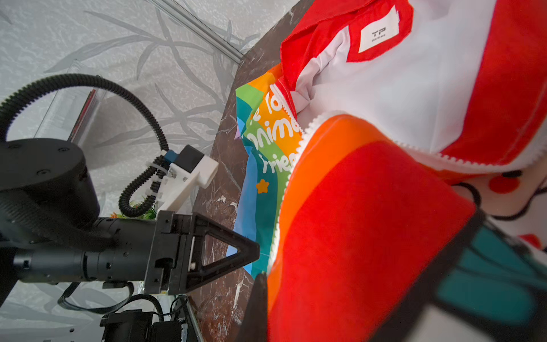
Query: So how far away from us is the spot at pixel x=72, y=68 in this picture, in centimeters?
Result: It's roughly 52.3 centimeters from the lens.
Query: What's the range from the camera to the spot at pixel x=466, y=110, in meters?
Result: Roughly 0.138 meters.
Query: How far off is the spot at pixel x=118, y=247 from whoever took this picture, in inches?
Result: Roughly 6.9 inches.
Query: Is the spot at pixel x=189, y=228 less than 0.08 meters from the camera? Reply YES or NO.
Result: NO
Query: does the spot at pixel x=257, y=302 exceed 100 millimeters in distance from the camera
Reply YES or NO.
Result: NO
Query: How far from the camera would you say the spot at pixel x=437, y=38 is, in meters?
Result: 0.162 meters or so.
